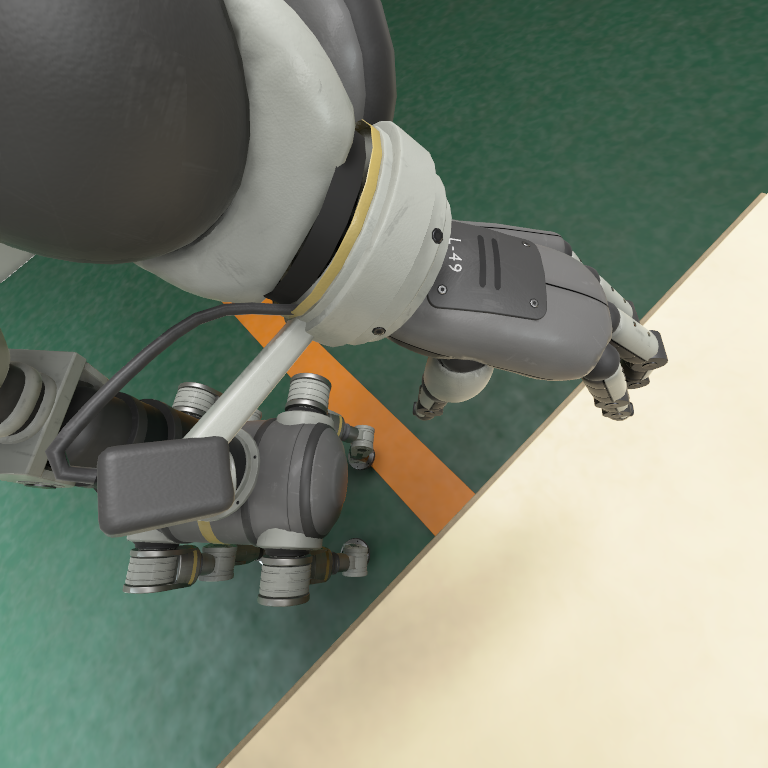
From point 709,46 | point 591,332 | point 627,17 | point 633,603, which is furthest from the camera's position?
point 627,17

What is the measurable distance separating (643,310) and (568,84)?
1285mm

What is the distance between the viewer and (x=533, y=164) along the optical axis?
1664mm

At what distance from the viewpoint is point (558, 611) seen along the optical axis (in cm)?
39.1

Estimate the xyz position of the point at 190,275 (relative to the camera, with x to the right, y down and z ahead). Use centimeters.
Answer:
(-5.4, -3.0, 10.5)

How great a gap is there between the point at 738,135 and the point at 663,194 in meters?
0.381

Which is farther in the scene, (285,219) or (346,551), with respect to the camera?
(346,551)

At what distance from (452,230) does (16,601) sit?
85.42 inches

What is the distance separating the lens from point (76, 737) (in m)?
1.215

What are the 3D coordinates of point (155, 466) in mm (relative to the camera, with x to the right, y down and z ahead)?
(-49, 18, 81)

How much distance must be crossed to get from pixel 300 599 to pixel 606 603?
1.817 feet

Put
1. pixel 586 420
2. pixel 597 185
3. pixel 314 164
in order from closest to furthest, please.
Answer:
1. pixel 314 164
2. pixel 586 420
3. pixel 597 185

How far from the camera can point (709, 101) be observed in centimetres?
155.3

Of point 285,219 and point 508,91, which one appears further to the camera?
point 508,91

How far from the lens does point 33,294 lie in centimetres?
227.8

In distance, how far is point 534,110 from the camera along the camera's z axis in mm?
1794

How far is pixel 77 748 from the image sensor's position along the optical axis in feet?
3.942

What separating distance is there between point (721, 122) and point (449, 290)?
2.154 m

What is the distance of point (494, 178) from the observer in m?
1.691

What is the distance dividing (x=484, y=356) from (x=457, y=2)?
324.5 centimetres

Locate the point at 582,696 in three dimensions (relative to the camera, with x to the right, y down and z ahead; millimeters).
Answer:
(189, 297, 361)

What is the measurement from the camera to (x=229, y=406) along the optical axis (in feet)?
0.306

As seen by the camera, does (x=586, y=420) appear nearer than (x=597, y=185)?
Yes
